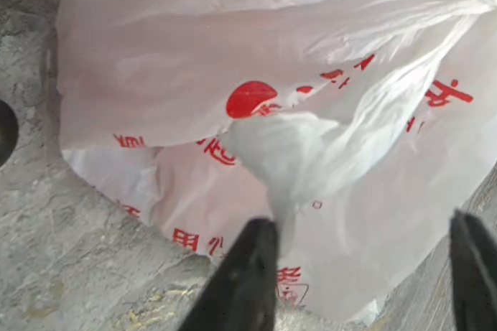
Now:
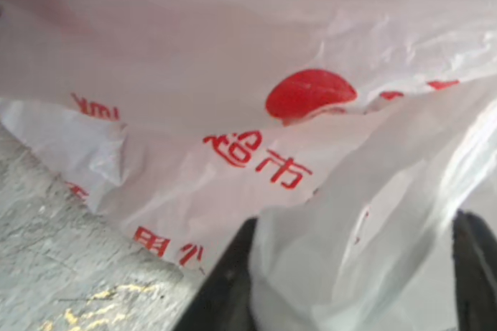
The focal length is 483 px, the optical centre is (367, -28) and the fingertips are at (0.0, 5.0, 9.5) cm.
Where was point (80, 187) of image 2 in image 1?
[133, 207]
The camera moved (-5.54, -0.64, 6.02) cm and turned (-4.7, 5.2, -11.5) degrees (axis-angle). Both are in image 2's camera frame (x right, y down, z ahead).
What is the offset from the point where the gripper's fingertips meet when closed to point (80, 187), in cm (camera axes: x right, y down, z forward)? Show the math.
Match in image 1: (133, 207)
Lens distortion: small, but non-square pixels can throw off triangulation
Depth ~ 16.0 cm
Right of the camera ~ -9.5 cm
Down from the camera ~ 6.7 cm
Offset = (right, down, depth) - fingertips = (-9.5, 6.7, 16.0) - (0.0, 5.0, 9.5) = (-9.5, 1.7, 6.5) cm
Would closing now pinch that exact spot? no
